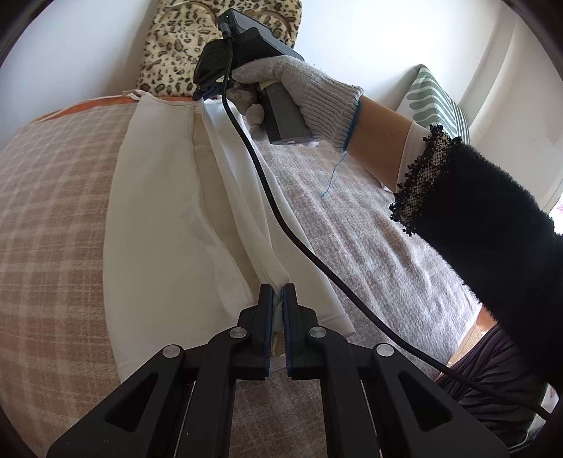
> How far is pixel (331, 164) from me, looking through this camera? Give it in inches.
about 13.7 inches
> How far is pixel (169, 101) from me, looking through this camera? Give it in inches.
about 12.1 inches
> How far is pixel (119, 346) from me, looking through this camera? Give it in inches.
about 3.7 inches
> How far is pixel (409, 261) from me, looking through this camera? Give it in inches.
about 9.4 inches
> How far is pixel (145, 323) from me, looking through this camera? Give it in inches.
about 4.4 inches
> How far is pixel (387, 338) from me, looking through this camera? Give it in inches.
about 6.3 inches
